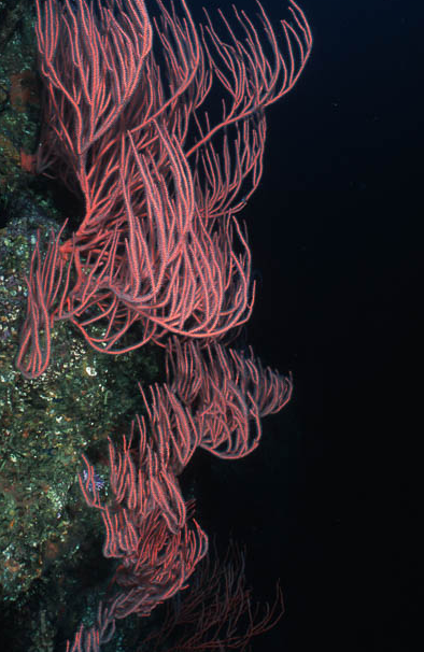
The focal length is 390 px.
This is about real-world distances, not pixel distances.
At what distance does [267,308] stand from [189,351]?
10020 mm

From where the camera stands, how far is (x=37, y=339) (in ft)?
5.98

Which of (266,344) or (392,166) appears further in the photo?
(392,166)

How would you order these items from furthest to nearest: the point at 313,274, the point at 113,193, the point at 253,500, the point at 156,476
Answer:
the point at 313,274 → the point at 253,500 → the point at 156,476 → the point at 113,193

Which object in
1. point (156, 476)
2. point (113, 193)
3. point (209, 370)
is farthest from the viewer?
point (209, 370)

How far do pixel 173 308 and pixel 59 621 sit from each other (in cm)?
230

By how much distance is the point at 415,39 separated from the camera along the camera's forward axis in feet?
57.4

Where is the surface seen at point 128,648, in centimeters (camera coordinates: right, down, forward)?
(-68, 257, 337)

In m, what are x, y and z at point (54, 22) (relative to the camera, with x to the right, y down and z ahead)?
(-0.83, -1.61, 1.92)

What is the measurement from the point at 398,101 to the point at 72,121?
20.1 m

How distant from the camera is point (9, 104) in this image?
252cm

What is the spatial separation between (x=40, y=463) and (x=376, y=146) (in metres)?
19.6

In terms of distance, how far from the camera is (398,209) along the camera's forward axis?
1671cm

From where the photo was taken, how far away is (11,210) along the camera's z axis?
7.54 ft

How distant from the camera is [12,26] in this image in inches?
101

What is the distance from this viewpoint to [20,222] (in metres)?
2.09

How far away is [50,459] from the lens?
7.64ft

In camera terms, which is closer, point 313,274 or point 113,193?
point 113,193

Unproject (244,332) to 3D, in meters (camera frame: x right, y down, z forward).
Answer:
(0.34, 0.06, 4.23)

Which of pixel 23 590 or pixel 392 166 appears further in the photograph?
pixel 392 166

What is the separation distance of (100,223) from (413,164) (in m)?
19.0

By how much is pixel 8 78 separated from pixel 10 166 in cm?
65

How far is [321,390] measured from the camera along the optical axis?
45.0 feet
